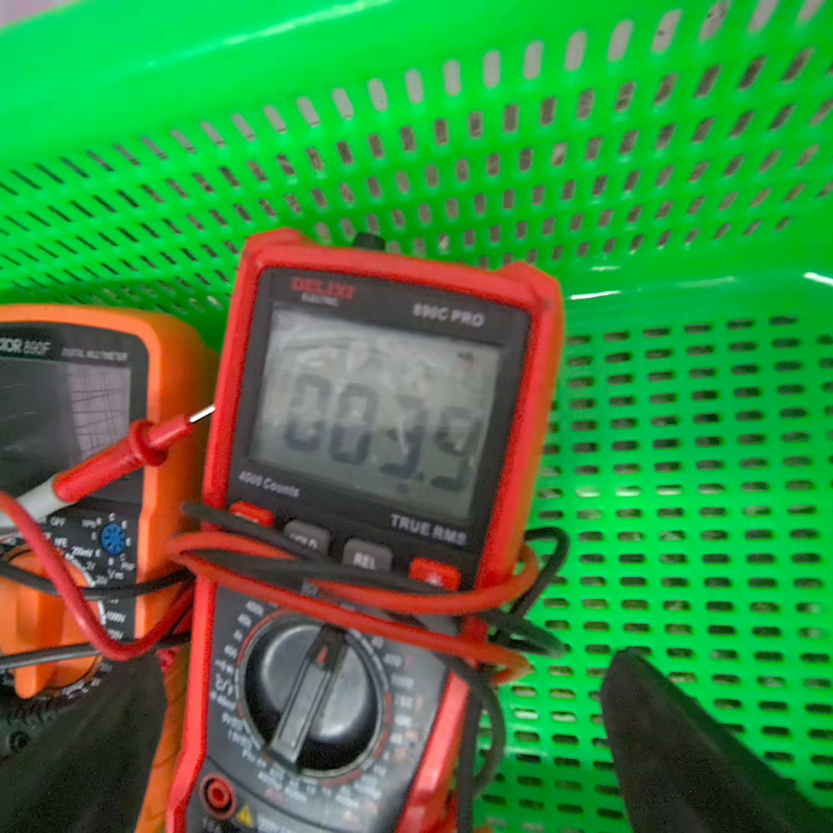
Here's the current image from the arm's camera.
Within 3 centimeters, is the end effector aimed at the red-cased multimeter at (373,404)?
no
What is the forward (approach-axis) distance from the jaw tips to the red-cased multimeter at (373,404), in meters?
Looks like 0.032 meters.
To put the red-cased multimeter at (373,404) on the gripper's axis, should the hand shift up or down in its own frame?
For pointing at the red-cased multimeter at (373,404), the required vertical shift in the tool frame is up.
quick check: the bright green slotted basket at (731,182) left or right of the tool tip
For the bright green slotted basket at (731,182), it's right.
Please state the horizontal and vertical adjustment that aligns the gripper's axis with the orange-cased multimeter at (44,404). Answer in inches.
To center the orange-cased multimeter at (44,404) on the tool axis, the gripper moves 4.1 inches to the left and 1.1 inches up.
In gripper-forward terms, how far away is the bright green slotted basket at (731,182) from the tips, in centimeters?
6.1 centimeters or so.
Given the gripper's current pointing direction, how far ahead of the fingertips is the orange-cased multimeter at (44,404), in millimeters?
Close to 67 millimeters.
